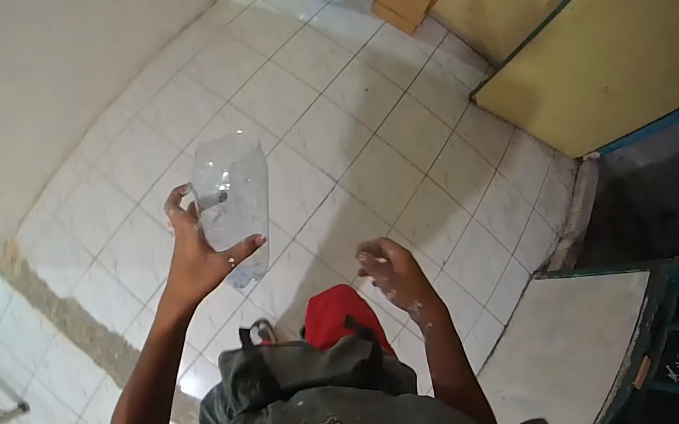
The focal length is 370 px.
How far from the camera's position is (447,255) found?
64.26 inches

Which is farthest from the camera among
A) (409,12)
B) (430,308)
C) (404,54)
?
(404,54)

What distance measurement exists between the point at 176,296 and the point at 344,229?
1.212 metres

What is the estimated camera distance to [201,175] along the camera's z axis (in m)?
0.367

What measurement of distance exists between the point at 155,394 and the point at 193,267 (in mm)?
161

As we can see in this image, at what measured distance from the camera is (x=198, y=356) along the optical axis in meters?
1.347

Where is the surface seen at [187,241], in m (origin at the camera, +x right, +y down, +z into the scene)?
(-0.165, 0.033, 0.376)

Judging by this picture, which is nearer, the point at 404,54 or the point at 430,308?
the point at 430,308

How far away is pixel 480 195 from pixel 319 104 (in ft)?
2.882

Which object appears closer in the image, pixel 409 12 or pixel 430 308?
pixel 430 308

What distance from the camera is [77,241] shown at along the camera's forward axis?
1274 mm

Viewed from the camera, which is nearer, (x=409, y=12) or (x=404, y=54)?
(x=409, y=12)

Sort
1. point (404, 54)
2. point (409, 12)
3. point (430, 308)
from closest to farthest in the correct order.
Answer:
point (430, 308)
point (409, 12)
point (404, 54)

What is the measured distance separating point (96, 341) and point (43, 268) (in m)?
0.424

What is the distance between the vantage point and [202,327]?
136.6 centimetres

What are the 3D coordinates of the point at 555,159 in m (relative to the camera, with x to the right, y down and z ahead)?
(1.289, -0.302, 1.876)

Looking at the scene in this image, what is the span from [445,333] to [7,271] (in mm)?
1849

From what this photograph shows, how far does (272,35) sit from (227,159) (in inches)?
61.24

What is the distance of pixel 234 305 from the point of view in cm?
140.2

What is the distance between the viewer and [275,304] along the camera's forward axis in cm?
143.8

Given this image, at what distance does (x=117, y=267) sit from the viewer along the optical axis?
1309 millimetres

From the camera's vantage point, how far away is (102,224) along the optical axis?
131.3 cm

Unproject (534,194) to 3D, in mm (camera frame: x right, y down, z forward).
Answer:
(1057, -94, 1773)
